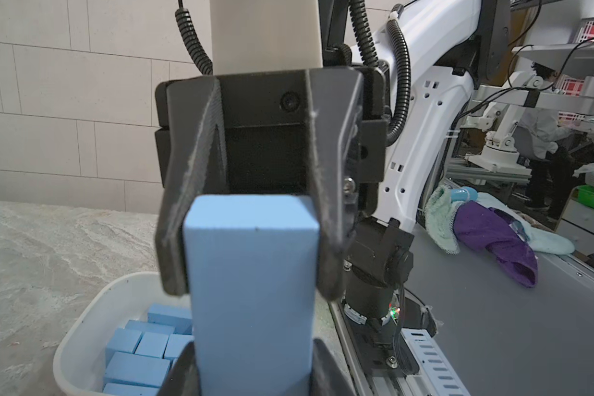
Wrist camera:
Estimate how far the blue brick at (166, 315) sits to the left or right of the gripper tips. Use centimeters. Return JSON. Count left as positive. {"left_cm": 10.9}
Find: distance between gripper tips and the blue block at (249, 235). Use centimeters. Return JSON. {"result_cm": 4.6}
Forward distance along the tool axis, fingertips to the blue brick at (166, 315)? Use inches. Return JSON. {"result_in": 8.2}
